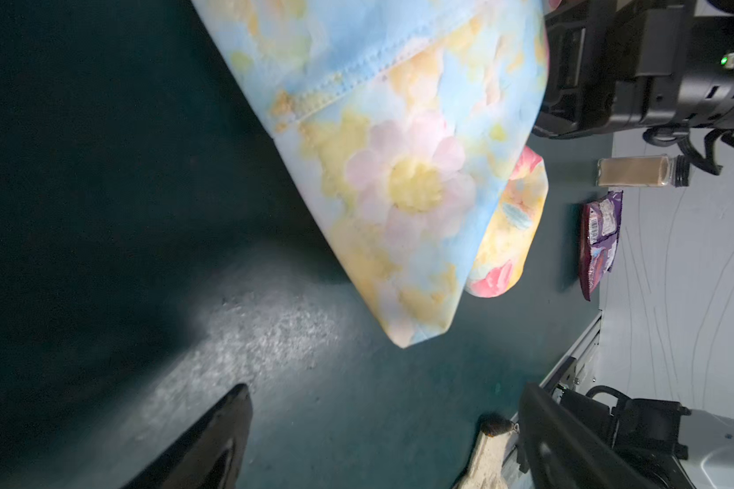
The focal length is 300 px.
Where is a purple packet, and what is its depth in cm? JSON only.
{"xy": [602, 213], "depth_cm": 44.3}
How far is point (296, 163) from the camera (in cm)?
10.1
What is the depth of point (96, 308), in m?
0.09
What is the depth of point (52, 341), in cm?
8.6
